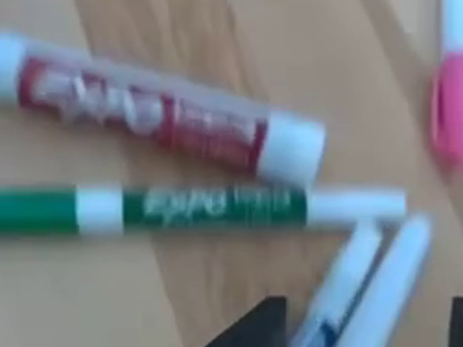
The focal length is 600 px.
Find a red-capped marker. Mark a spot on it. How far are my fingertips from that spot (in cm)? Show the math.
Where the fingertips would meet: pixel (375, 328), depth ~ 11.0 cm
Red-capped marker: pixel (201, 122), depth ~ 15.8 cm
Ahead = object depth - fingertip depth = 15.8 - 11.0 = 4.8 cm
Right of the fingertips ~ -4.1 cm
Down from the fingertips ~ -4.6 cm
Straight-line distance = sqrt(ahead**2 + right**2 + down**2) = sqrt(4.8**2 + (-4.1)**2 + (-4.6)**2) = 7.8 cm
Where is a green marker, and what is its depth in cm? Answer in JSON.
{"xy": [67, 209], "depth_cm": 14.9}
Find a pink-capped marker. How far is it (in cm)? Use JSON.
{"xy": [456, 96], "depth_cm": 19.0}
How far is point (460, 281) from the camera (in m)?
0.179
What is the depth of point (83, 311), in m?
0.151
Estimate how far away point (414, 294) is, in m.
0.174
